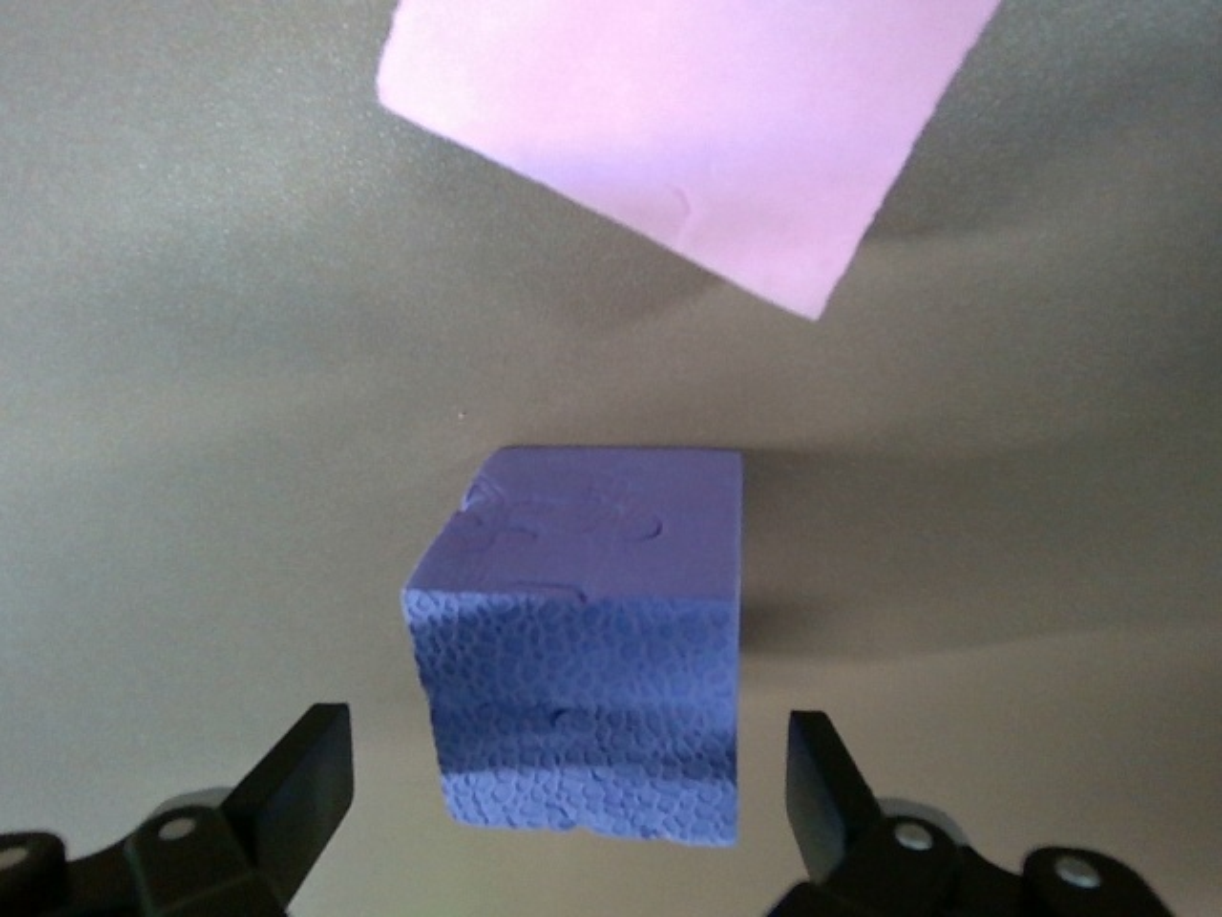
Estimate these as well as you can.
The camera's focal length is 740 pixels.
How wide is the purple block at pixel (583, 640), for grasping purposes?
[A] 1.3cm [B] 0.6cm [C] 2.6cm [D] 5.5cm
[D] 5.5cm
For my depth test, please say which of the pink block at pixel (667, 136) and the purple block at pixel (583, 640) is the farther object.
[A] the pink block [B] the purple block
[B] the purple block
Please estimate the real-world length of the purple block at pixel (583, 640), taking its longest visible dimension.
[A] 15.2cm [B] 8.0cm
[B] 8.0cm
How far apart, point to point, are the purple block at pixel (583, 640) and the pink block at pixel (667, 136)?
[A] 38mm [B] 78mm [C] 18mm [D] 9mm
[B] 78mm
